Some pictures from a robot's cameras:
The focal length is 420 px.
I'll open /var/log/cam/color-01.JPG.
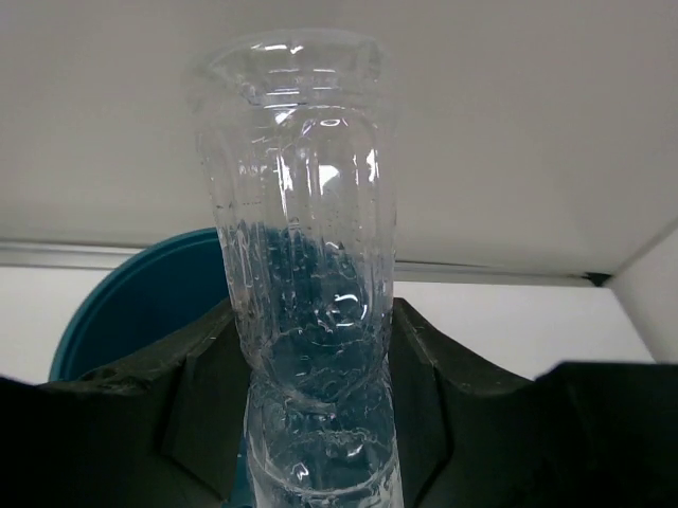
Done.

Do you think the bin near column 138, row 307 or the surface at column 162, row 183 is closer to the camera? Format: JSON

{"estimate": "bin near column 138, row 307"}

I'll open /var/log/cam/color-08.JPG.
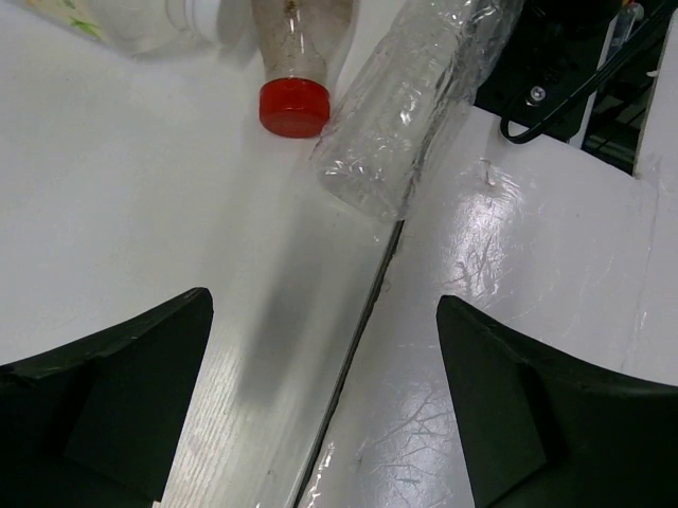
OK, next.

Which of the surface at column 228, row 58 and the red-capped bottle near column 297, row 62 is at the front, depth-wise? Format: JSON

{"estimate": "red-capped bottle near column 297, row 62"}

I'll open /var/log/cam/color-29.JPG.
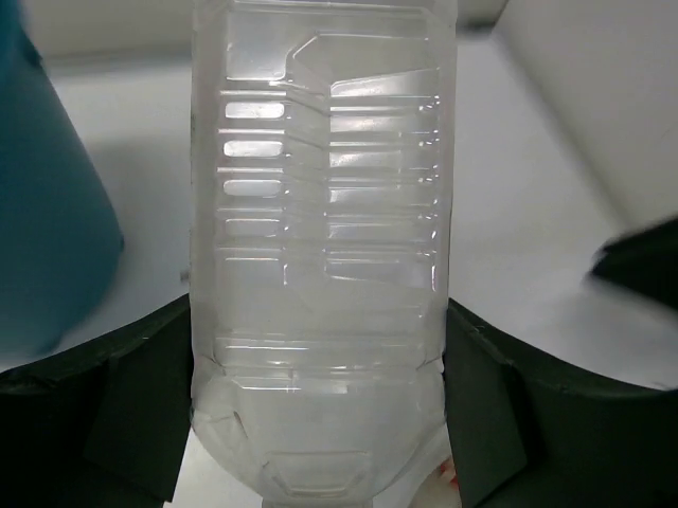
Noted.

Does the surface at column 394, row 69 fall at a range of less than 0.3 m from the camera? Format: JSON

{"estimate": true}

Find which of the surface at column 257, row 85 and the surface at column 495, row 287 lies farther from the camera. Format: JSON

{"estimate": "surface at column 495, row 287"}

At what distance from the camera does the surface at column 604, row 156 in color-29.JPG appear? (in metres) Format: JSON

{"estimate_m": 0.583}

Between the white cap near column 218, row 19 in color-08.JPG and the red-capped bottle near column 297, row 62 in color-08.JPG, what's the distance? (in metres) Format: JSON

{"estimate_m": 0.045}

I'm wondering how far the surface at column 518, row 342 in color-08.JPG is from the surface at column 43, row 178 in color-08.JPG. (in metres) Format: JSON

{"estimate_m": 0.268}

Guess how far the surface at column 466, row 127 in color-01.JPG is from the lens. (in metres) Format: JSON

{"estimate_m": 0.535}

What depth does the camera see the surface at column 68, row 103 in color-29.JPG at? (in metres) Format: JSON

{"estimate_m": 0.495}

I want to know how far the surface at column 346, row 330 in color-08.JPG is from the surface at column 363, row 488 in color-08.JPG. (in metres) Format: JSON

{"estimate_m": 0.083}

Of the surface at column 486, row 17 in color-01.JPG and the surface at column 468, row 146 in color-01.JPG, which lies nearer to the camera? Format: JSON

{"estimate": "surface at column 486, row 17 in color-01.JPG"}

